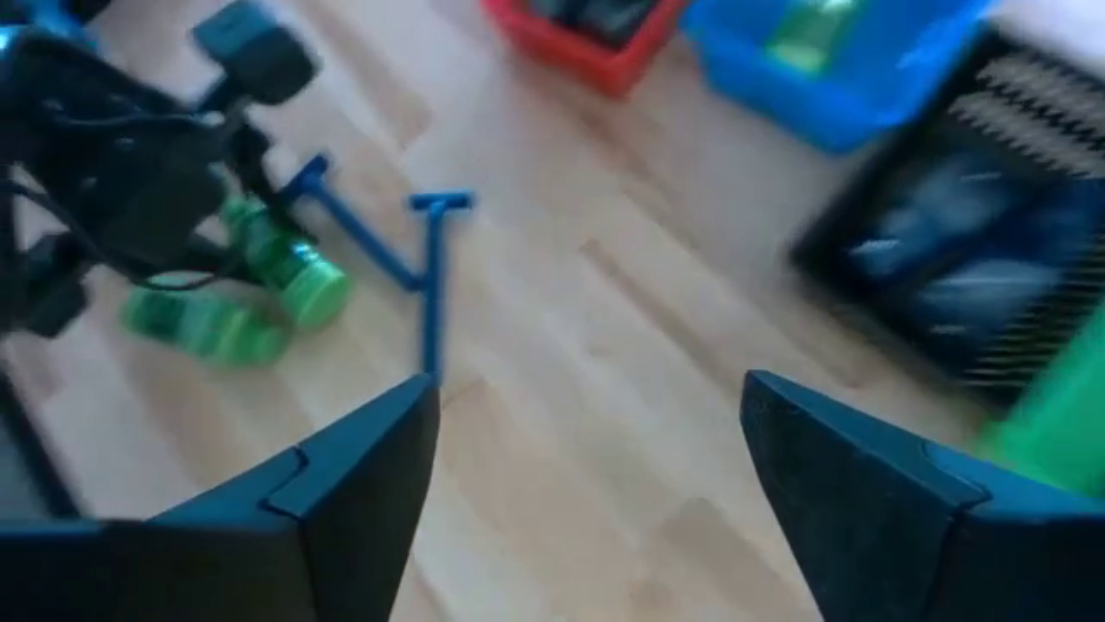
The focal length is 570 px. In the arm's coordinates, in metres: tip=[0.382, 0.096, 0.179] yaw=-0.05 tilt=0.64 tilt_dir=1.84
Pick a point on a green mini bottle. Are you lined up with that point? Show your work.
Green mini bottle: pixel (304, 279)
Where the gripper would land if lowered vertically: (657, 434)
Offset right in the picture ≈ -0.188 m
Offset up in the picture ≈ 0.084 m
Picture right, in the arm's axes = (cos(yaw), sin(yaw)) = (cos(-0.05), sin(-0.05)) = (0.999, -0.050)
Picture up, in the arm's axes = (-sin(yaw), cos(yaw)) = (0.050, 0.999)
Move = offset right × picture right + offset up × picture up = -0.188 × (0.999, -0.050) + 0.084 × (0.050, 0.999) = (-0.184, 0.093) m
New position = tip + move = (0.382, 0.096) + (-0.184, 0.093) = (0.198, 0.189) m
Length of the move = √((-0.184)² + 0.093²) = 0.206 m
Lined up (within 0.02 m)? 0.206 ≥ 0.02, so no
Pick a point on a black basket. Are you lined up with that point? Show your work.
Black basket: pixel (1014, 109)
Where the gripper would land if lowered vertically: (657, 434)
Offset right in the picture ≈ 0.183 m
Offset up in the picture ≈ 0.155 m
Picture right, in the arm's axes = (cos(yaw), sin(yaw)) = (cos(-0.05), sin(-0.05)) = (0.999, -0.050)
Picture up, in the arm's axes = (-sin(yaw), cos(yaw)) = (0.050, 0.999)
Move = offset right × picture right + offset up × picture up = 0.183 × (0.999, -0.050) + 0.155 × (0.050, 0.999) = (0.191, 0.146) m
New position = tip + move = (0.382, 0.096) + (0.191, 0.146) = (0.573, 0.242) m
Length of the move = √(0.191² + 0.146²) = 0.240 m
Lined up (within 0.02 m)? 0.240 ≥ 0.02, so no
